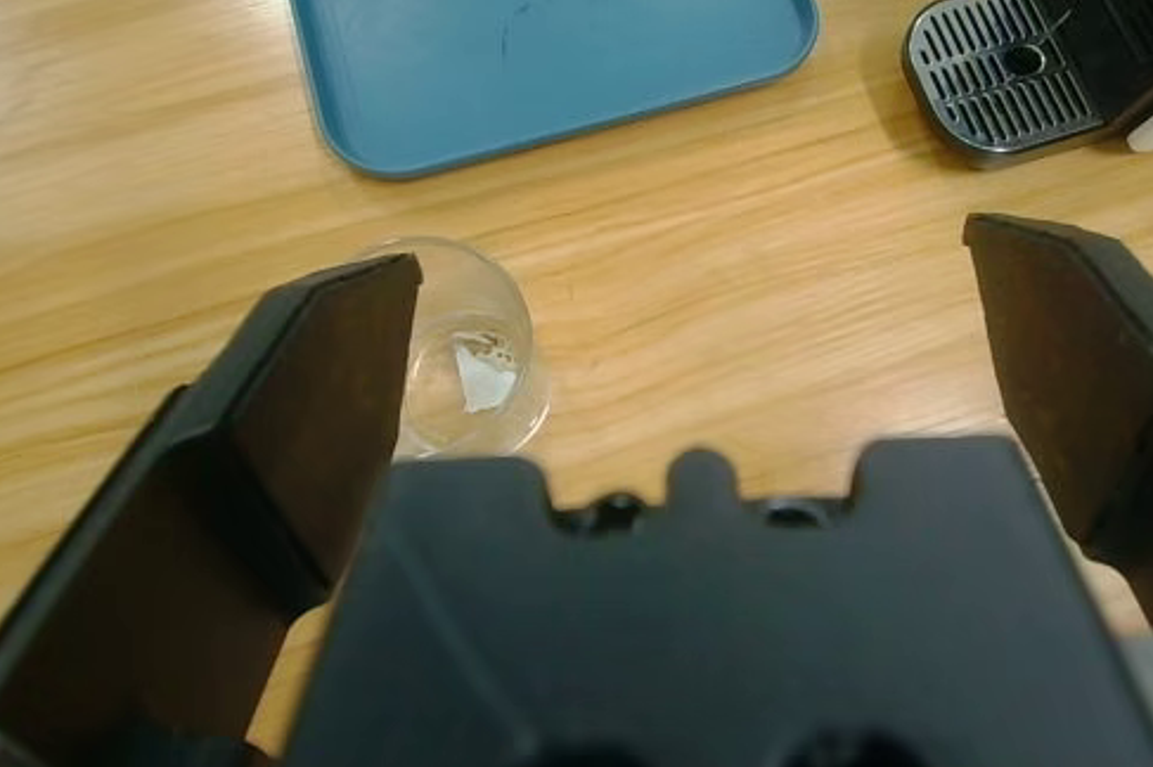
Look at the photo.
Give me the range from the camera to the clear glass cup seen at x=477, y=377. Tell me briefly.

Somewhere near 292 mm.

